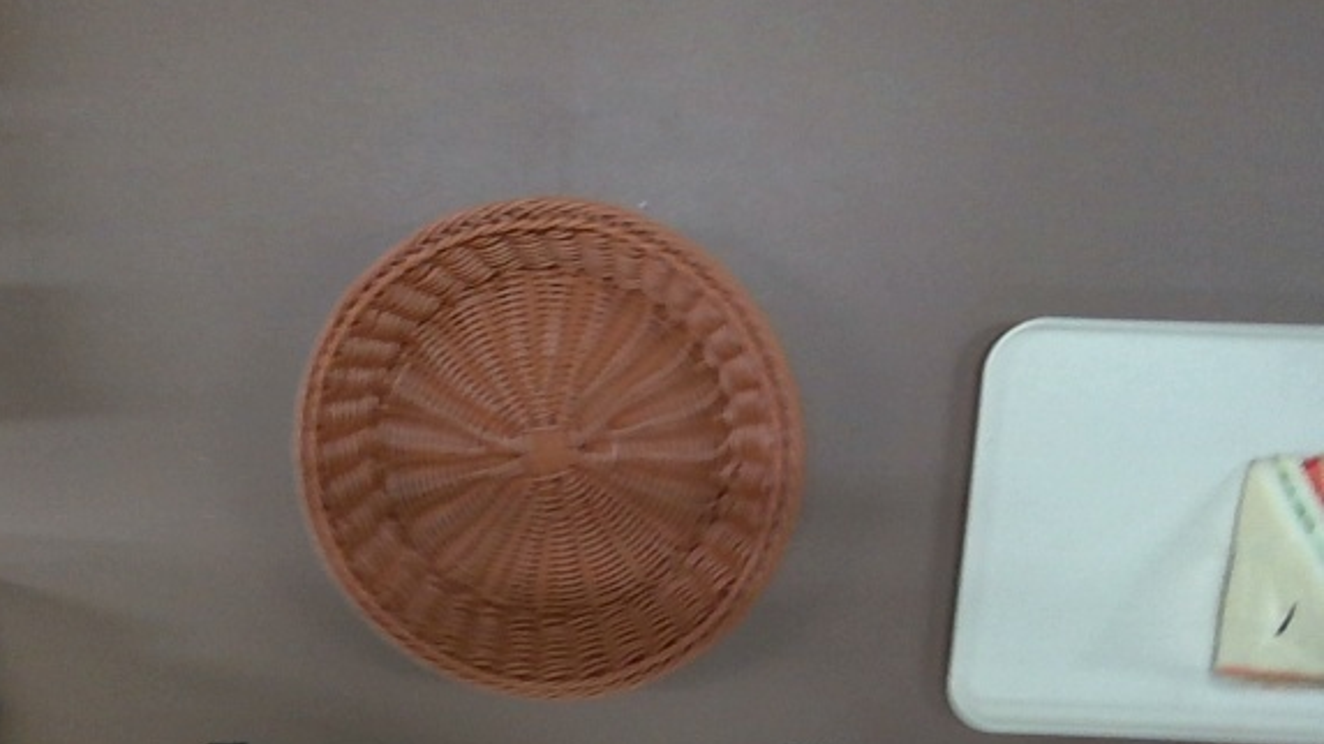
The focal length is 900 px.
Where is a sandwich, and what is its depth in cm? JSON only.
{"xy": [1274, 601], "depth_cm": 52.5}
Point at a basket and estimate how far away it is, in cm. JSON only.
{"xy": [546, 444], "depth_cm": 55.4}
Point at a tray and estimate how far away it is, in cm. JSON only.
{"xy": [1094, 530], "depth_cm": 56.0}
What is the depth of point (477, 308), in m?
0.539
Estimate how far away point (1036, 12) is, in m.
0.508
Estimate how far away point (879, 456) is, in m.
0.560
